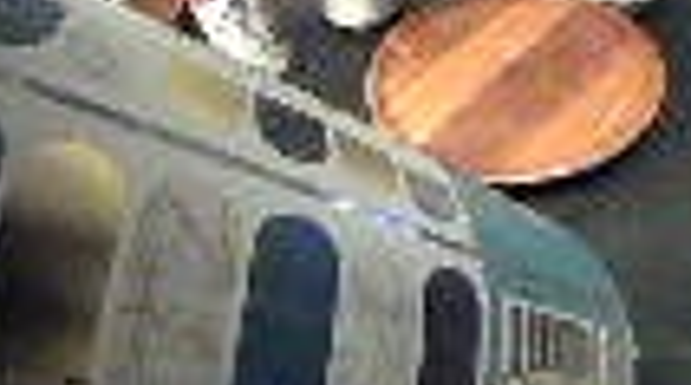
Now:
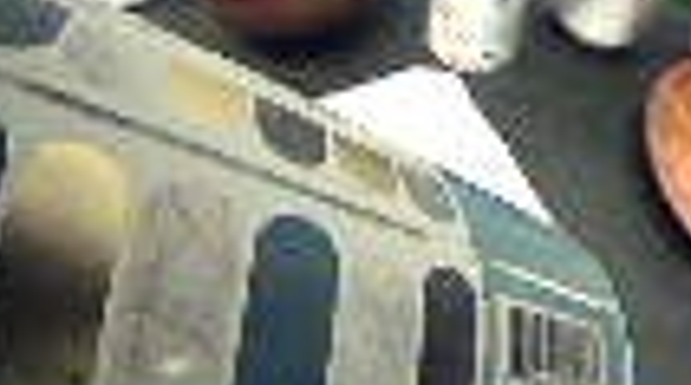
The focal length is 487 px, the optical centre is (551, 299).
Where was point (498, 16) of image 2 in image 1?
[250, 40]
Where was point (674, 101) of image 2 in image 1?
[399, 46]
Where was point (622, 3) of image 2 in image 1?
out of view
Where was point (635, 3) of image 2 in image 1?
out of view
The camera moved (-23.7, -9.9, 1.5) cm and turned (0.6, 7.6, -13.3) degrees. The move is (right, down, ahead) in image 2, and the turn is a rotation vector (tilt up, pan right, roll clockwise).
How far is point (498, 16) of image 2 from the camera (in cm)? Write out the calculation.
In image 1: (250, 40)
Lens distortion: too large to triangulate
Depth by eye ≈ 34.3 cm
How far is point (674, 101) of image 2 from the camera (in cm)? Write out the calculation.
In image 1: (399, 46)
Lens distortion: too large to triangulate
Depth by eye ≈ 38.5 cm
